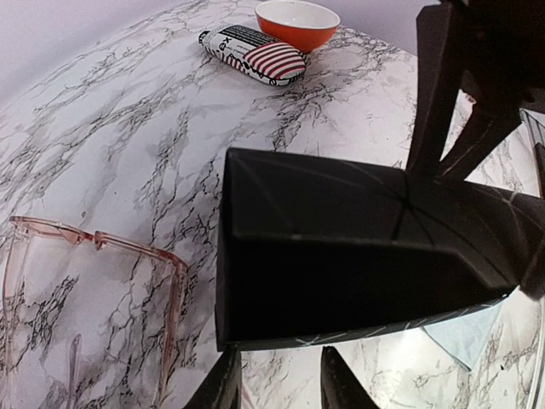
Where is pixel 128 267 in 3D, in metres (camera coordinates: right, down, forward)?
(-0.109, 0.041, 0.188)

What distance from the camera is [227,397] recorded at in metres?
0.074

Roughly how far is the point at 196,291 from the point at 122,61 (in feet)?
1.126

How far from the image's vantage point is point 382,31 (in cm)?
46.9

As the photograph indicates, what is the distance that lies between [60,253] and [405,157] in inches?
13.04

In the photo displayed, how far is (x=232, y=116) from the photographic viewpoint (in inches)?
11.00

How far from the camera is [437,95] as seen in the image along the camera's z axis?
84 mm

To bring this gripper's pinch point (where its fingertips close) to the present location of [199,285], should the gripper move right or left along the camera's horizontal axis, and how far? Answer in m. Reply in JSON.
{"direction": "left", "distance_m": 0.054}

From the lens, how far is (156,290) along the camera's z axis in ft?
0.597

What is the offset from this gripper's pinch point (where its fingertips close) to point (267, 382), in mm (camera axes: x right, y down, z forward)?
(-7, 55, 66)

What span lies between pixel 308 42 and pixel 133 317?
356 millimetres

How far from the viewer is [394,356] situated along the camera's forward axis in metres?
0.173

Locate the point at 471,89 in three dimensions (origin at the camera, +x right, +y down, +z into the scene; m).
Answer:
(0.078, -0.049, 0.091)

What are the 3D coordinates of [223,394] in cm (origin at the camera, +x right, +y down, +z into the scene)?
(-1.5, 5.2, 6.9)

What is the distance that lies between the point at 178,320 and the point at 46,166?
21.3 cm

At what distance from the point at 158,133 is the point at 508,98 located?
275 mm

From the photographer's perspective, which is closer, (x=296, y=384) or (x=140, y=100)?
(x=296, y=384)

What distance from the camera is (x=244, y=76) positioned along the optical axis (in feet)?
1.052

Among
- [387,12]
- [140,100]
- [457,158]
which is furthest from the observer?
[387,12]

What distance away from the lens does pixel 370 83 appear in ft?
1.126

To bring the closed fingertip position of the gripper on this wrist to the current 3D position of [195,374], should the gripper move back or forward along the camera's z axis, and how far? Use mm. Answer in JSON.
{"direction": "forward", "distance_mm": 63}

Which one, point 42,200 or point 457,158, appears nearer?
point 457,158

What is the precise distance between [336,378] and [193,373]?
0.405 ft

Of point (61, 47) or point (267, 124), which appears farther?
point (61, 47)

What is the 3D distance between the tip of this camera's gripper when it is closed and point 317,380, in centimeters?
9.2

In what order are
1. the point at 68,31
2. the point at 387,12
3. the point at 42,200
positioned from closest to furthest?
1. the point at 42,200
2. the point at 68,31
3. the point at 387,12

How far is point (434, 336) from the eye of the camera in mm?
181
